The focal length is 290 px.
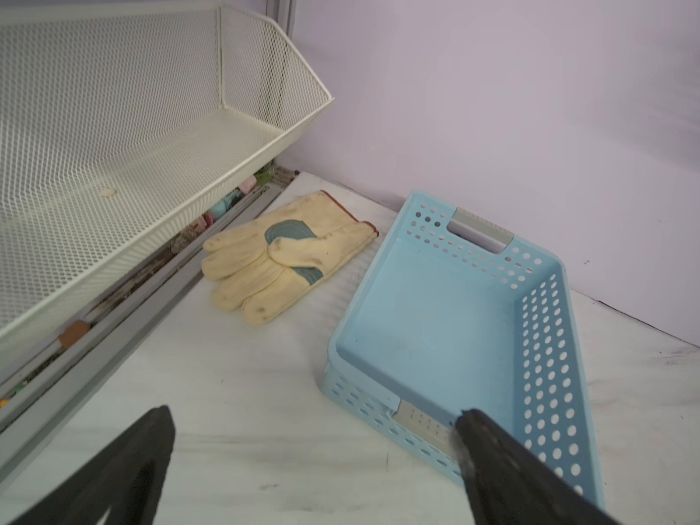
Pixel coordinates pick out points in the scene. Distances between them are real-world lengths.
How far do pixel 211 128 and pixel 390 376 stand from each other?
1.055 ft

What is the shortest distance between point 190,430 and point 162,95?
28.7 centimetres

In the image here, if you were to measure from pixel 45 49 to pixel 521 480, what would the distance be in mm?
307

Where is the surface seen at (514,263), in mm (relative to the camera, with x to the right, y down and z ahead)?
(223, 1, 435)

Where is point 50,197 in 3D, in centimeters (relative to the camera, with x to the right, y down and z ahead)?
(-22.9, -4.7, 19.9)

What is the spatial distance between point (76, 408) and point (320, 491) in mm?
212

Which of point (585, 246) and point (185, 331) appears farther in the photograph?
point (585, 246)

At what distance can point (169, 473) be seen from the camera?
0.215 metres

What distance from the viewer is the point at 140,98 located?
0.789 ft

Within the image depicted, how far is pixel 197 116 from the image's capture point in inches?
12.14

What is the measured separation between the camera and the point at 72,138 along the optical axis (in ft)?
0.666

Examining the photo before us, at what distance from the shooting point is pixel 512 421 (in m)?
0.335

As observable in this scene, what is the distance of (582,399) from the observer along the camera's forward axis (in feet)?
0.898

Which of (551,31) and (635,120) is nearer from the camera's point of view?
(551,31)

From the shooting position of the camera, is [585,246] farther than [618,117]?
Yes

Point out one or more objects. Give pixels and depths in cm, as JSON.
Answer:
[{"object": "work glove", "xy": [282, 259], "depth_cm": 36.7}, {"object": "light blue basket", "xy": [442, 327], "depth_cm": 39.5}]

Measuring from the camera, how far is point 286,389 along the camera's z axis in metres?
0.284

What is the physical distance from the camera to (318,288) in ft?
1.234
